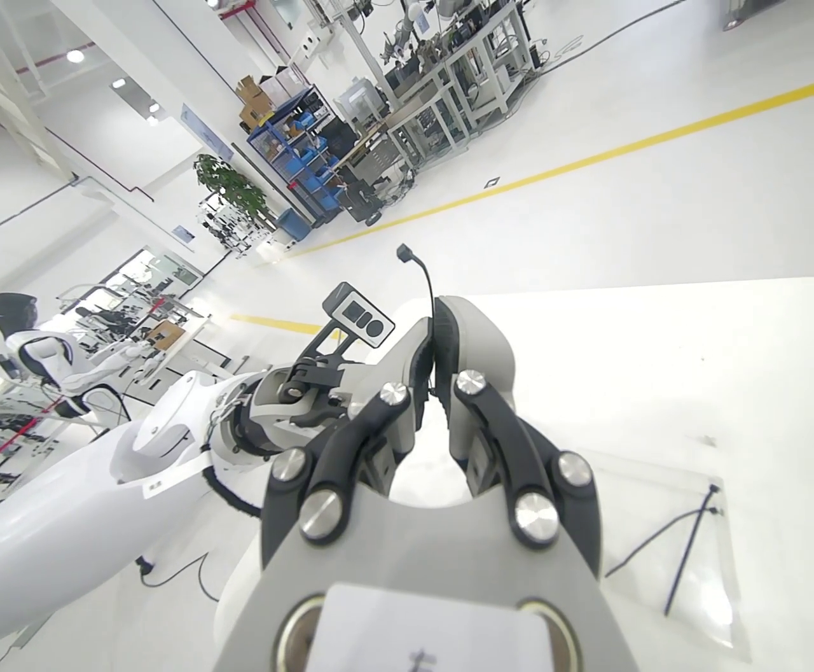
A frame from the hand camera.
Q1. Judging by the image, how wide do you think the green plant is?
A) 0.54 meters B) 1.13 meters
A1. A

